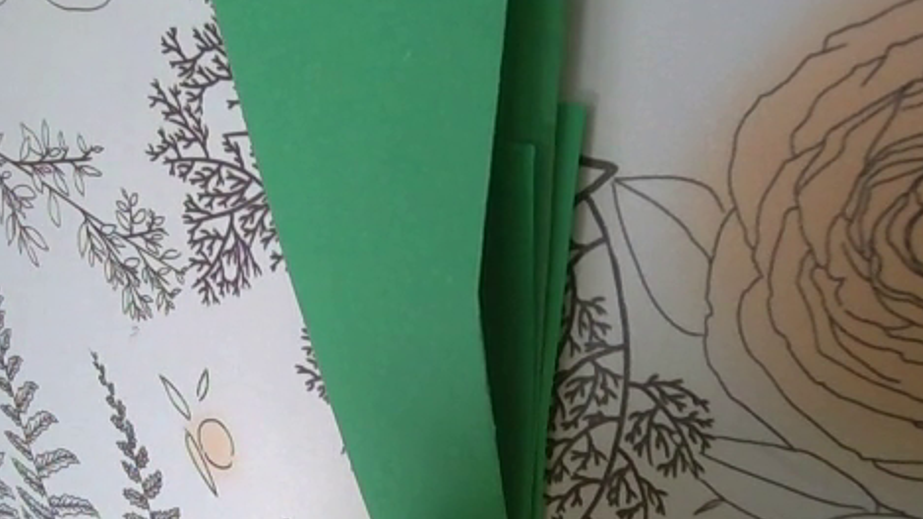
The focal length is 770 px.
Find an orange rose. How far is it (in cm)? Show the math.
Pixel: (870, 323)
Edges: (870, 20), (870, 459)
Span in the image = 459 - 20 = 439 px
True span ≈ 3.5 cm
Depth = focal length × true span / span in the image = 770 × 3.5 / 439 = 6.1 cm
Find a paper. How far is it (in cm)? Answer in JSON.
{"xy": [792, 476], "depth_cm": 6.7}
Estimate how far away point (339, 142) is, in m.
0.081
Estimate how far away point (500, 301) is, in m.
0.076
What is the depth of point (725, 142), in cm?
6.5
